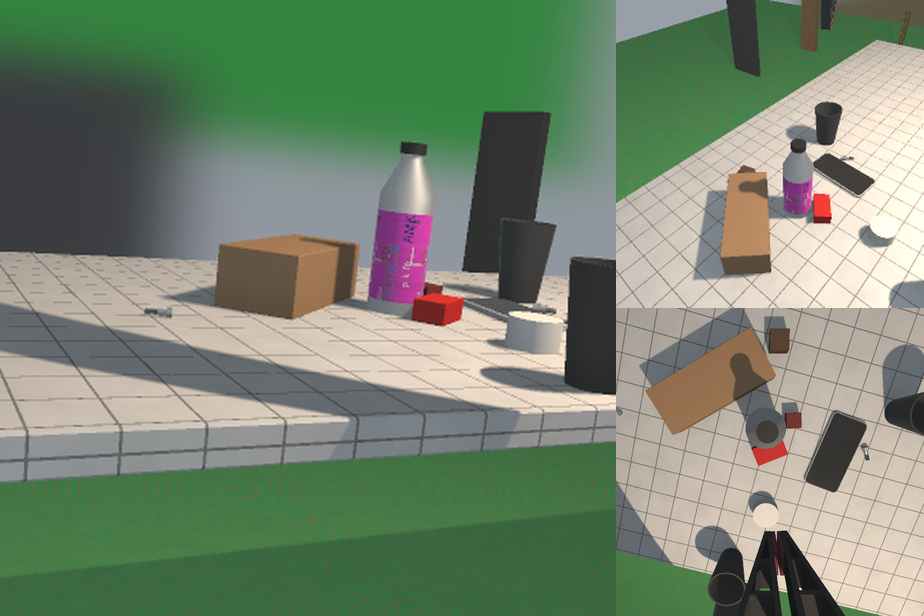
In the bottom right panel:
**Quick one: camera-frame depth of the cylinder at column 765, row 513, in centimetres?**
The camera sees the cylinder at column 765, row 513 at a depth of 54.7 centimetres.

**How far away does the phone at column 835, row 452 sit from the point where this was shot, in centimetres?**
The depth of the phone at column 835, row 452 is 55.3 centimetres.

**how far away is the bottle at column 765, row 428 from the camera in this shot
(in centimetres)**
The bottle at column 765, row 428 has a depth from the camera of 34.9 centimetres.

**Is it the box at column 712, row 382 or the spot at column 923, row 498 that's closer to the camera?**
From the camera's viewpoint, the closer of the box at column 712, row 382 and the spot at column 923, row 498 is the box at column 712, row 382.

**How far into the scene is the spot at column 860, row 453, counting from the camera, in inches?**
In this image, the depth of the spot at column 860, row 453 is roughly 22.2 inches.

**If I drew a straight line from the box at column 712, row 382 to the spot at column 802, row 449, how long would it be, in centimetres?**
The Euclidean distance from the box at column 712, row 382 to the spot at column 802, row 449 measures 22.8 centimetres.

